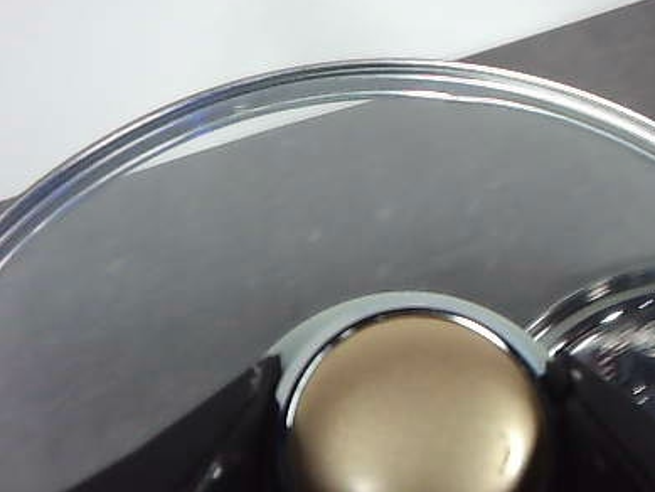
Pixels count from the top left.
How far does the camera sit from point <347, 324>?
Approx. 0.118 meters
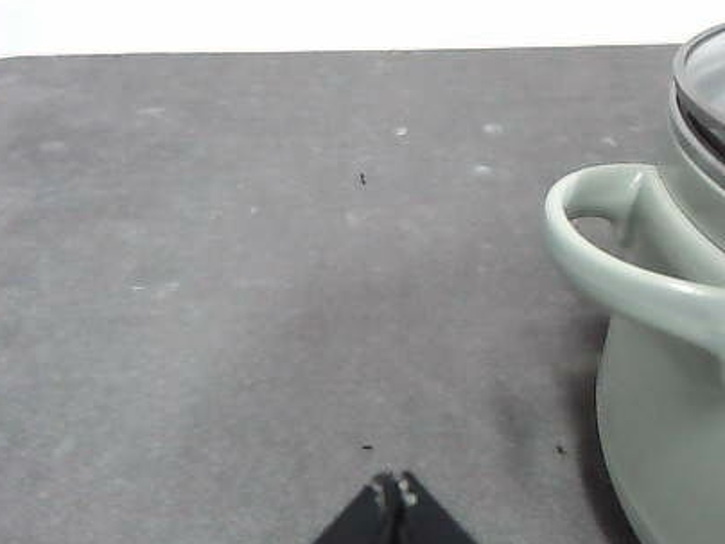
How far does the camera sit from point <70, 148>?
Approx. 0.567 meters
